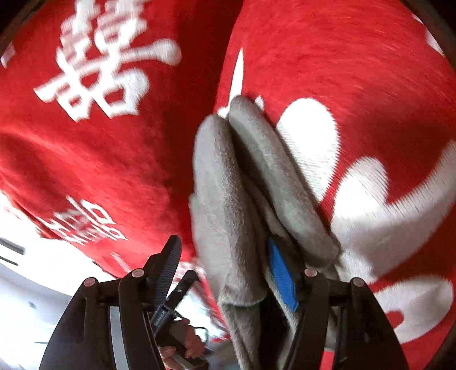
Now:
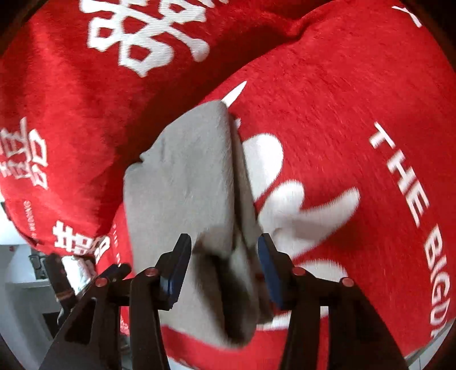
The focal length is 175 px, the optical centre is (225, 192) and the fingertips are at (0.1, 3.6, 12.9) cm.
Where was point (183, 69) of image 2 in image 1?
[169, 80]
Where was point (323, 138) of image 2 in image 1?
[371, 66]
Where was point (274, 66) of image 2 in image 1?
[257, 14]
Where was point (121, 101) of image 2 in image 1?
[136, 144]
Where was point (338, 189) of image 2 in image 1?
[434, 151]
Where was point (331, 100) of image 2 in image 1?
[344, 9]
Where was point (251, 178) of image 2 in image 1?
[306, 168]
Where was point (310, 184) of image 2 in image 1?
[389, 152]
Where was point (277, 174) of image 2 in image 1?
[337, 151]
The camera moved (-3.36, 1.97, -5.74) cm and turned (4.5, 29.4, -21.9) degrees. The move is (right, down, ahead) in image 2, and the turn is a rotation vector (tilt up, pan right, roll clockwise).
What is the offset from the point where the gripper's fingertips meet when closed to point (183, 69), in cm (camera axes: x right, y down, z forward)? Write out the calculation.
Same point in image 1: (169, 80)
Lens distortion: too large to triangulate
Estimated depth ≈ 20.2 cm
Right of the camera ≈ -6.1 cm
Down from the camera ≈ -17.9 cm
Offset = (right, down, depth) - fingertips = (-6.1, -17.9, 20.2) - (0.1, 3.6, 12.9) = (-6.2, -21.5, 7.3) cm
Would the fingertips close on that exact spot? no
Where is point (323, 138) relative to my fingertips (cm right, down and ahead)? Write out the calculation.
Same point in image 1: (371, 66)
Lens distortion: too large to triangulate
Estimated depth ≈ 15.1 cm
Right of the camera ≈ 9.8 cm
Down from the camera ≈ -5.5 cm
Offset = (right, down, depth) - fingertips = (9.8, -5.5, 15.1) - (0.1, 3.6, 12.9) = (9.7, -9.1, 2.2) cm
Would the fingertips close on that exact spot? no
